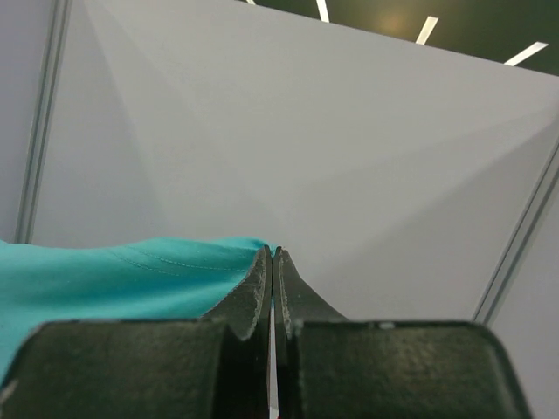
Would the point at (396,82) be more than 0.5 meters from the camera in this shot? yes
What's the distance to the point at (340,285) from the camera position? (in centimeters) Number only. 80.0
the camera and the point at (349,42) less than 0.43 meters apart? no
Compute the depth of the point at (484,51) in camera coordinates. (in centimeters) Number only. 220.5
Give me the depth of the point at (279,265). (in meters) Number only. 0.122
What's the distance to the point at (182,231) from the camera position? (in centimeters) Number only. 88.3
